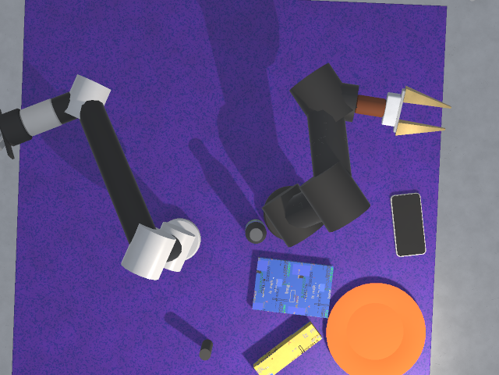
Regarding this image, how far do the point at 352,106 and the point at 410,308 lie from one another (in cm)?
58.6

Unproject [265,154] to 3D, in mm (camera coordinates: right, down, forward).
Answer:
(41, -85, 1569)

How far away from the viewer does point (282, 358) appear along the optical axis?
5.053 feet

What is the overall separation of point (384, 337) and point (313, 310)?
0.655 ft

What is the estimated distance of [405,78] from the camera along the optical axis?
5.137 feet

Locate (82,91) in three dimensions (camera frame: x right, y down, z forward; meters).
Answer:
(-0.367, -0.211, 1.338)

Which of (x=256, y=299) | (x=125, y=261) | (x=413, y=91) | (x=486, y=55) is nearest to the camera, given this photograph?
(x=125, y=261)

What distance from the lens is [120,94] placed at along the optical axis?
5.138 feet

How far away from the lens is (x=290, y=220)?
1.412 m

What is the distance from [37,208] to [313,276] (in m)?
0.730

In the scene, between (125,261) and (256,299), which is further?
(256,299)

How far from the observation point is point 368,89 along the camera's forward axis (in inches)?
61.66

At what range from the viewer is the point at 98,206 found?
1571 millimetres

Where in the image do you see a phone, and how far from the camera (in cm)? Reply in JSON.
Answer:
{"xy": [408, 224], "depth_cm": 156.4}

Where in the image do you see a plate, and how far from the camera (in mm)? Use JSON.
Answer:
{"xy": [376, 330], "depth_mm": 1573}

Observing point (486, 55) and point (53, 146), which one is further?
point (486, 55)

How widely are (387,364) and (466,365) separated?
2.737 feet

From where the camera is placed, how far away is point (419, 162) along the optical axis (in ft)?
5.150

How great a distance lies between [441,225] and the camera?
223.7cm
